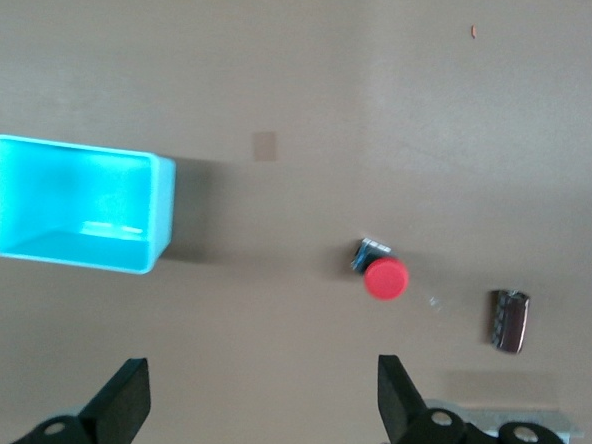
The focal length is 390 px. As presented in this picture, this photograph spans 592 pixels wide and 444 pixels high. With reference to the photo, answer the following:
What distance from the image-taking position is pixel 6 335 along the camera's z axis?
434mm

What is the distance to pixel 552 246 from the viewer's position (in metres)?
0.41

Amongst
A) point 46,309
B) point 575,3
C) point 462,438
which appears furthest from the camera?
point 46,309

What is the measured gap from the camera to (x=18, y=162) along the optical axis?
0.35 m

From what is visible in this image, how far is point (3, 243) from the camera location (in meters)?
0.34

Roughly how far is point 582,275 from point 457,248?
0.14 metres

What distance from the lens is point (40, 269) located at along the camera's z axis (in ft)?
1.38

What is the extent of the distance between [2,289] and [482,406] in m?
0.56

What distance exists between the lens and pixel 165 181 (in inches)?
14.29

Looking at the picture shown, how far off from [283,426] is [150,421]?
6.19 inches

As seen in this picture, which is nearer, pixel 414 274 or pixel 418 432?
pixel 418 432

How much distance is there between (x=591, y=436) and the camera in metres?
0.45

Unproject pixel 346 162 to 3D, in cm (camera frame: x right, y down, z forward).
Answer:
(5.1, -6.1, 39.6)

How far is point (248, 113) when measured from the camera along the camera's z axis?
15.25 inches

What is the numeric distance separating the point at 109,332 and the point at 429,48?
453 millimetres

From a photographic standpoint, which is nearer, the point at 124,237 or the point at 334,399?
the point at 124,237

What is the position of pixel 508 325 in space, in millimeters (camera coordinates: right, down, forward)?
(221, 108, 404)

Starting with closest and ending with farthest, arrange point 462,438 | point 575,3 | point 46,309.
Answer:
1. point 462,438
2. point 575,3
3. point 46,309

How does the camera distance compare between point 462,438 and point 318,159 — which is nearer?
point 462,438

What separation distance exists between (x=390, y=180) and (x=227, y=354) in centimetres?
26.2

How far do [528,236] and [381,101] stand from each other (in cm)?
21.1

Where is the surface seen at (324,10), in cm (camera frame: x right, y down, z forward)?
(2.7, -20.3, 36.9)

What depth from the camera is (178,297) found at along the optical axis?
425mm
